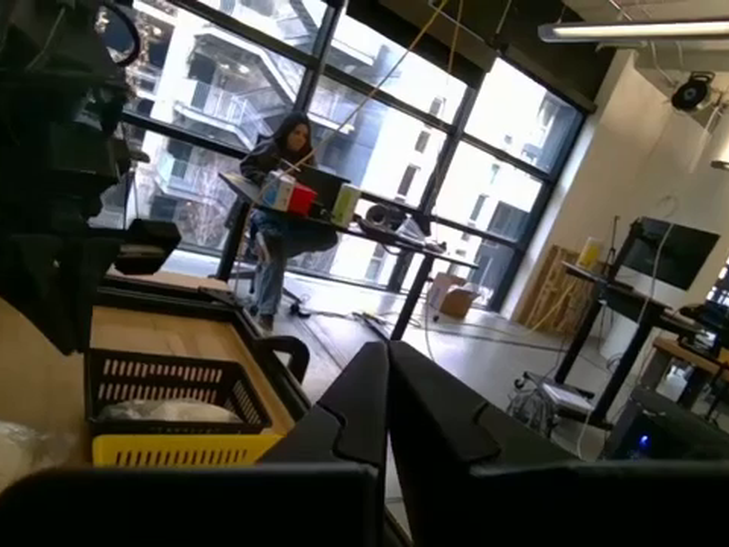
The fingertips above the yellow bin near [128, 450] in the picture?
Yes.
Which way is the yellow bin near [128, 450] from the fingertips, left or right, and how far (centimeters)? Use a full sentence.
To line the gripper up with the yellow bin near [128, 450], it needs to move 16.8 cm to the left.
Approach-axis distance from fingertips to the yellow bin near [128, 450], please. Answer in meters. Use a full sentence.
The forward offset of the yellow bin near [128, 450] from the gripper's fingertips along the gripper's axis is 0.190 m.
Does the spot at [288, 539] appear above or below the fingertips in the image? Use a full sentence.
In the image, the spot at [288, 539] is below the fingertips.
